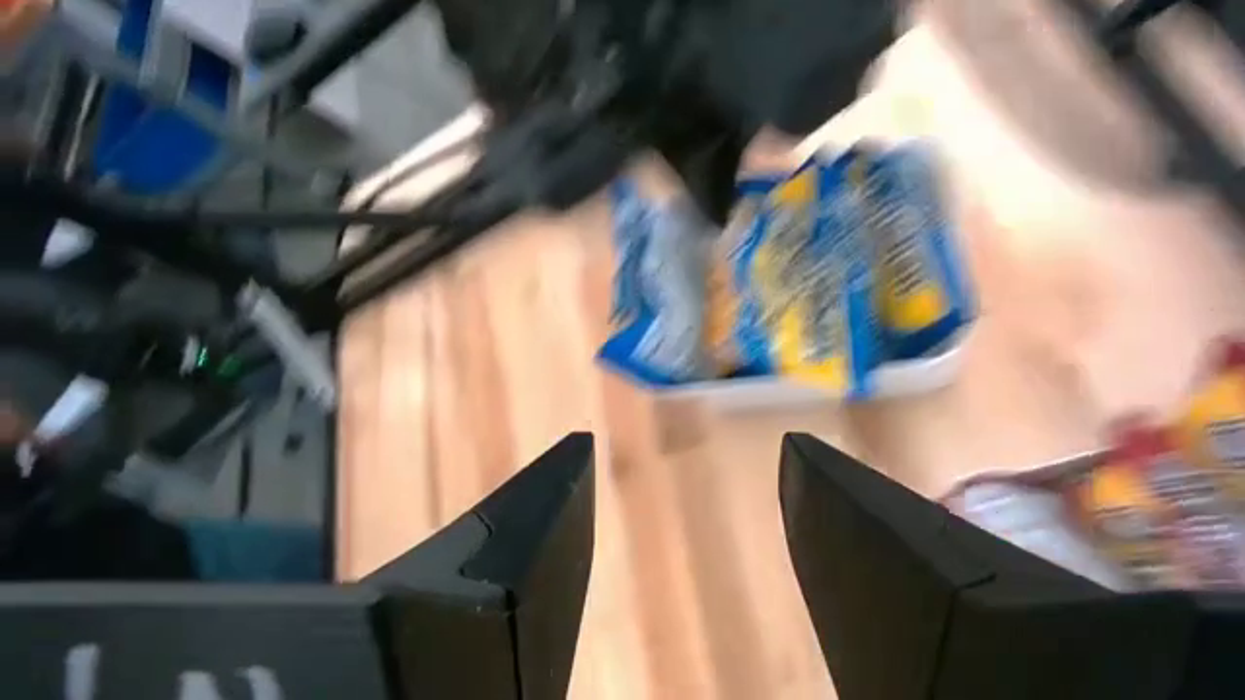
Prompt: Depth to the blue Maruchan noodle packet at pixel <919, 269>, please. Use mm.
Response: 312

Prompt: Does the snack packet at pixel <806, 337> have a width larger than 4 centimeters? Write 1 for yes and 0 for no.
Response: 1

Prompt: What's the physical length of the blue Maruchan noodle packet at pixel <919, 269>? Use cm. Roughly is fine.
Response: 11

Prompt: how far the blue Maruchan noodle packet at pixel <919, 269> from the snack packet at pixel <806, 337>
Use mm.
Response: 64

